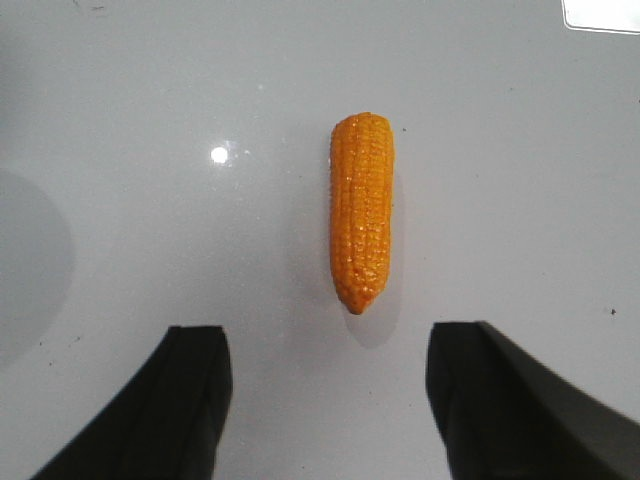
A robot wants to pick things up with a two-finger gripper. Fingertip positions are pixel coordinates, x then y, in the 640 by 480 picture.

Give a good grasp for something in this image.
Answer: [[312, 218], [404, 219]]

